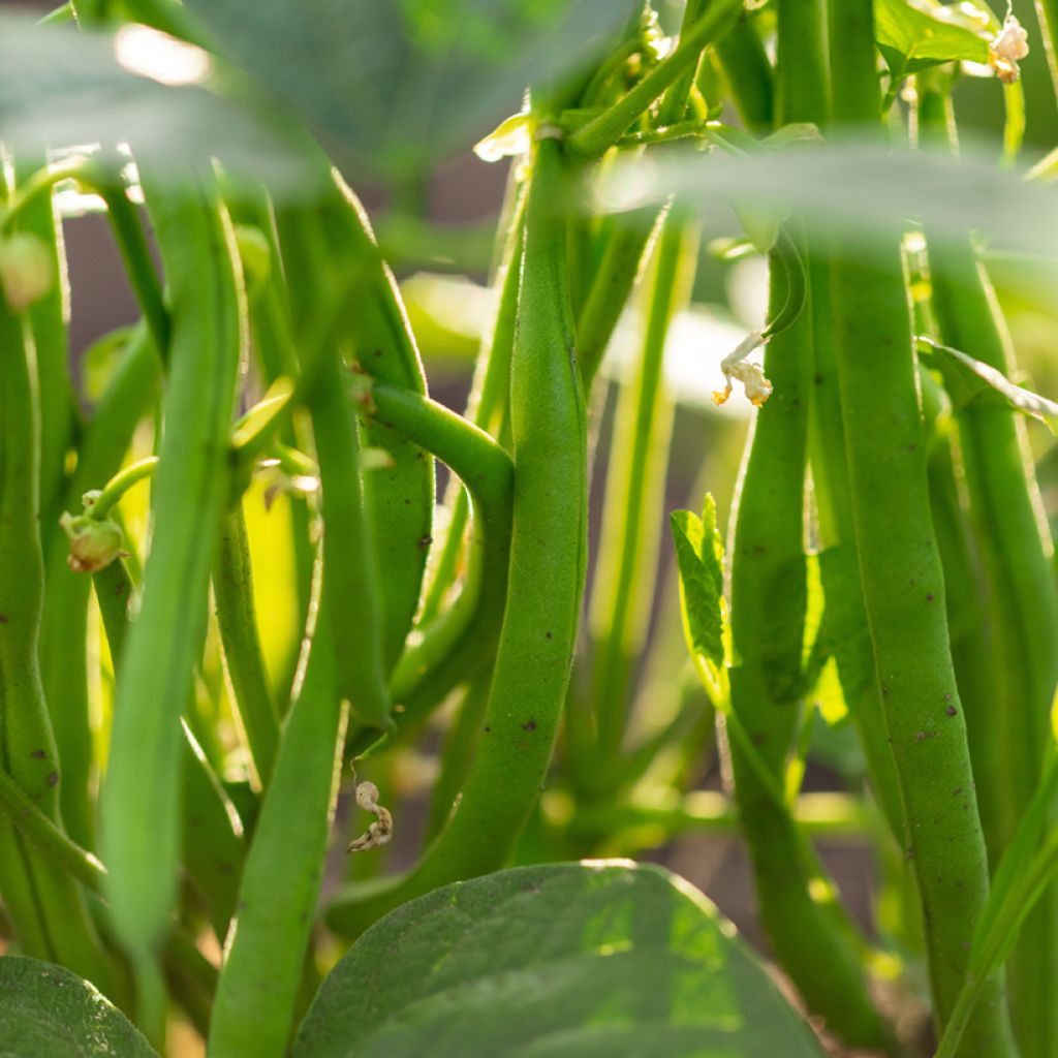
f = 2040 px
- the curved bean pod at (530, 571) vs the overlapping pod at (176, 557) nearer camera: the overlapping pod
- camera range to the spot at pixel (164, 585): 26cm
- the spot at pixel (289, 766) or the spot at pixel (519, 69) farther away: the spot at pixel (289, 766)
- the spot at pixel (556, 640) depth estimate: 30cm
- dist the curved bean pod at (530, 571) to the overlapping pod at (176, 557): 6cm
